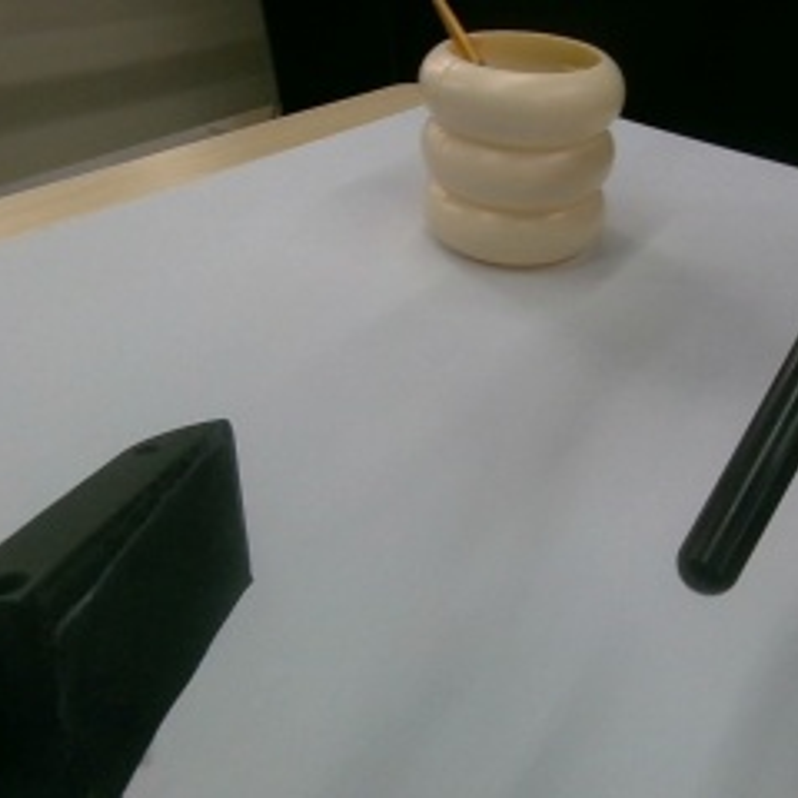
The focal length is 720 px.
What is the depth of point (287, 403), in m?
0.292
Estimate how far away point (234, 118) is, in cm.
169.8
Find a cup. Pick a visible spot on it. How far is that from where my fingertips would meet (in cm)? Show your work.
Where the fingertips would meet: at (570, 447), depth ~ 11.4 cm
Cup: at (527, 108), depth ~ 33.0 cm
Forward = object depth - fingertip depth = 33.0 - 11.4 = 21.6 cm
Right of the fingertips ~ -0.1 cm
Down from the fingertips ~ -14.1 cm
Straight-line distance = sqrt(forward**2 + right**2 + down**2) = sqrt(21.6**2 + (-0.1)**2 + (-14.1)**2) = 25.8 cm
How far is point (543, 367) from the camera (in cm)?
32.1
